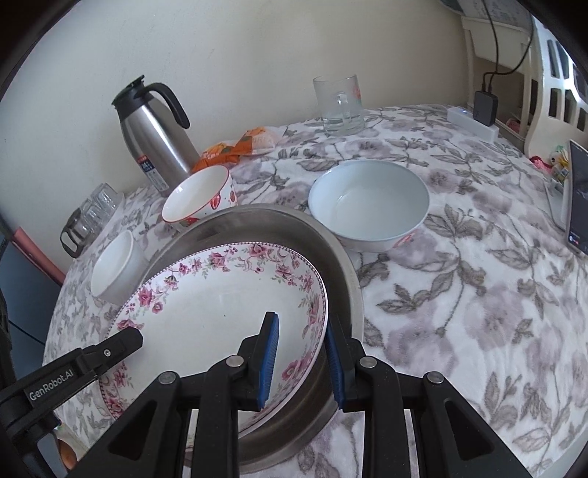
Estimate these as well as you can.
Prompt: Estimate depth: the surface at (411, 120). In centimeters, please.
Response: About 35.8 centimeters

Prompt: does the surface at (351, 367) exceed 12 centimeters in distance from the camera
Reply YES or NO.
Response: NO

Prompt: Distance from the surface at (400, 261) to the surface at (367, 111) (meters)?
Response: About 0.407 meters

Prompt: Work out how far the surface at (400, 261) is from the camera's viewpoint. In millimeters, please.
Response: About 202 millimeters

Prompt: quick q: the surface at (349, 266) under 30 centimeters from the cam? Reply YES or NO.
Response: YES

